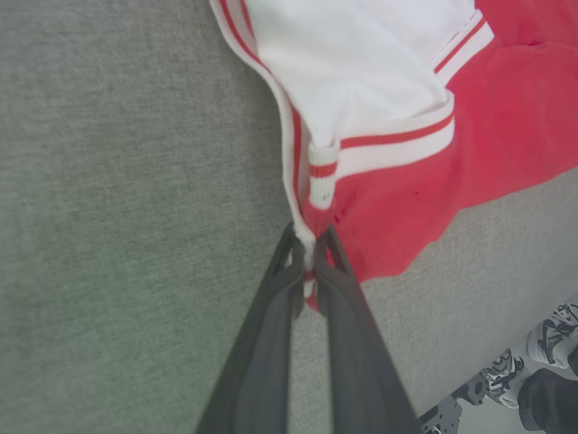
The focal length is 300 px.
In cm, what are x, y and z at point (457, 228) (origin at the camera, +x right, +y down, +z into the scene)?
(10.5, 0.7, 17.6)

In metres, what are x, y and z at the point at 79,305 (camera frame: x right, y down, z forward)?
(-0.072, 0.030, 0.109)

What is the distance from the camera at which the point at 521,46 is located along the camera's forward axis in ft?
0.540

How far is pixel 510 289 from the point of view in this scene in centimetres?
21.5

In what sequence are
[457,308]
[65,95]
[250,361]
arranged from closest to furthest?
[250,361] < [65,95] < [457,308]

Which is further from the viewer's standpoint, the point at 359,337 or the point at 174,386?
the point at 174,386

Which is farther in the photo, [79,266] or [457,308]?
[457,308]

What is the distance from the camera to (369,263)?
0.137 metres

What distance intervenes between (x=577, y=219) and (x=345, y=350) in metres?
0.307

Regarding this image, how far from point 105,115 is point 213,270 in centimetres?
6.8

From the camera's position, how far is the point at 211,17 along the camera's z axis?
0.116 meters

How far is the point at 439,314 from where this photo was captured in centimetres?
18.5

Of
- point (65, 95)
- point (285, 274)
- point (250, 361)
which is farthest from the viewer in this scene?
point (65, 95)

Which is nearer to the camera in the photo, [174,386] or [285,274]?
[285,274]

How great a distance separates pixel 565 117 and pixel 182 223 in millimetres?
262

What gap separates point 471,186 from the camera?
160mm

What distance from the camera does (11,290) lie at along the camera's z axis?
0.335 ft

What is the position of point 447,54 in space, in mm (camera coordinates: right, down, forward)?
(81, -84, 141)

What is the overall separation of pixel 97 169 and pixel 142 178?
0.014 m

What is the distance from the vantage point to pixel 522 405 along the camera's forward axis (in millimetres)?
679

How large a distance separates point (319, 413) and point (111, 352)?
0.108 m

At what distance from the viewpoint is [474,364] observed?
221 millimetres

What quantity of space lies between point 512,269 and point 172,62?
254 mm
